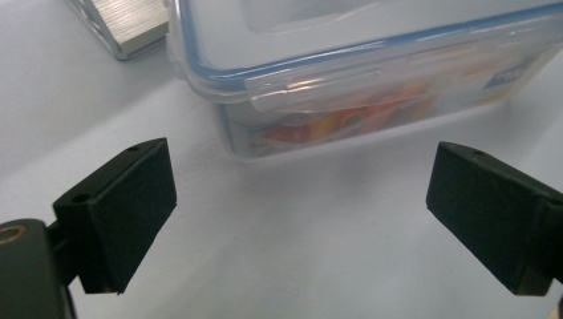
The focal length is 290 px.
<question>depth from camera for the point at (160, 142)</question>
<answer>9.1cm.</answer>
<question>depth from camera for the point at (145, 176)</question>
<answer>8.1cm.</answer>
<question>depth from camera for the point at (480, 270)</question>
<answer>12.9cm.</answer>
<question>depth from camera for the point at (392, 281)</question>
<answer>12.7cm.</answer>
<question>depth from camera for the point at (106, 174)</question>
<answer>7.3cm.</answer>
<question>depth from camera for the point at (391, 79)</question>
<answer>11.4cm.</answer>
